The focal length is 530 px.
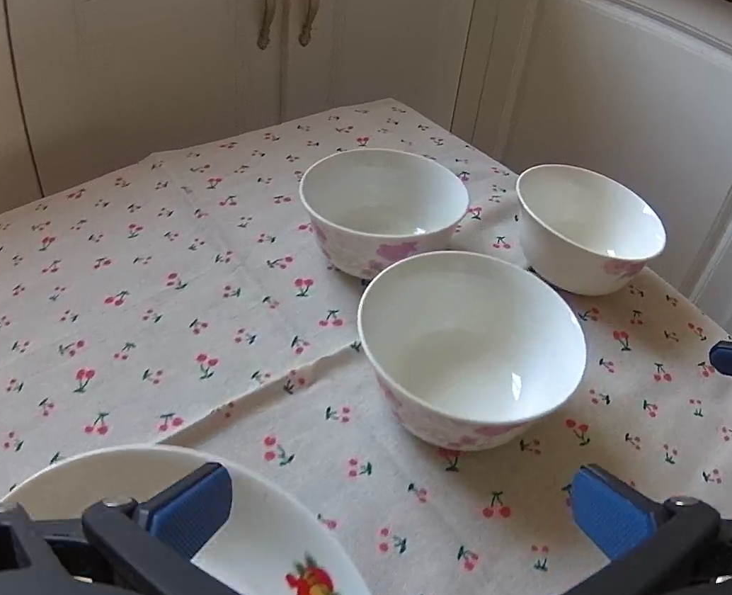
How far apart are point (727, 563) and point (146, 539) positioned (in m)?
0.11

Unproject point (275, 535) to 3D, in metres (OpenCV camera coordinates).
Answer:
(-0.037, 0.092, 0.190)

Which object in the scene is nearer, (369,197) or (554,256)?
(554,256)

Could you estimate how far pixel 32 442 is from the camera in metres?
0.24

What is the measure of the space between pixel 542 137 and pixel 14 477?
0.90 metres

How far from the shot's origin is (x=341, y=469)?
246 millimetres

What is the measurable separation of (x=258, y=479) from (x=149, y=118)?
625 millimetres

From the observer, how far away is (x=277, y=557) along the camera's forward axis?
7.51 inches

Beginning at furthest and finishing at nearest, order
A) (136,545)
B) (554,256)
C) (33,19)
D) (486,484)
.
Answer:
(33,19) > (554,256) > (486,484) > (136,545)

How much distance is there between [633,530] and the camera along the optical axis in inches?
3.75

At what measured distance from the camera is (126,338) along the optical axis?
302 millimetres

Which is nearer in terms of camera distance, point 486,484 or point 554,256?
point 486,484

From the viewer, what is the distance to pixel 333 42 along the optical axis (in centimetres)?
76.0

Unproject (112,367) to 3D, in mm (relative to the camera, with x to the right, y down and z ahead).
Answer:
(-151, 38, 285)

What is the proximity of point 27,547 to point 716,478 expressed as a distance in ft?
1.05

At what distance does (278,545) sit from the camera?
0.19 m

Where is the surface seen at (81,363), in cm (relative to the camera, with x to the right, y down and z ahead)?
(-17.3, 3.6, 28.4)

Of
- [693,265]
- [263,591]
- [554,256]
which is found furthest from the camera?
[693,265]

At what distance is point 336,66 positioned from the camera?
2.599 feet

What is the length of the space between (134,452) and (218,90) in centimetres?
63.4

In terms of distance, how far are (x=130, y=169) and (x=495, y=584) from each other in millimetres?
440

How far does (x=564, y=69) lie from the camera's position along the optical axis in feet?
2.54

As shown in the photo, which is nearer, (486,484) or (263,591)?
(263,591)
